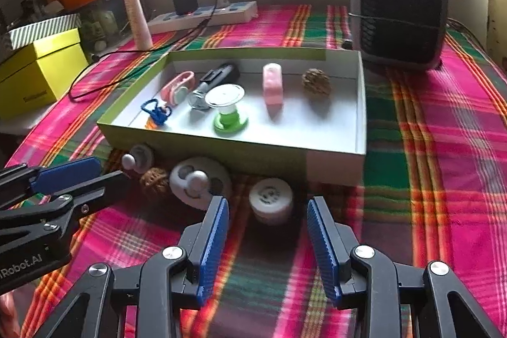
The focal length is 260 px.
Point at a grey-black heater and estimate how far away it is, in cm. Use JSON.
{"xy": [399, 13], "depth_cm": 22.8}
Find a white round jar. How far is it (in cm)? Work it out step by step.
Pixel: (270, 195)
Edges: (271, 177), (271, 225)
Apparent size = 225 - 177 = 48 px
Physical size ≈ 3.1 cm
Depth = focal length × physical size / apparent size = 260 × 3.1 / 48 = 16.8 cm
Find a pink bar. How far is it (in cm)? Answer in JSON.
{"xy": [272, 84], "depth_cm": 23.9}
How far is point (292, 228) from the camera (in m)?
0.159
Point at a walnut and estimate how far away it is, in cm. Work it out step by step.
Pixel: (317, 81)
Edges: (302, 79), (330, 83)
Apparent size = √((330 - 302)² + (83 - 79)²) = 28 px
Physical size ≈ 2.7 cm
Depth = focal length × physical size / apparent size = 260 × 2.7 / 28 = 25.1 cm
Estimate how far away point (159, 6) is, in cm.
62.4
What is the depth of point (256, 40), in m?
0.373
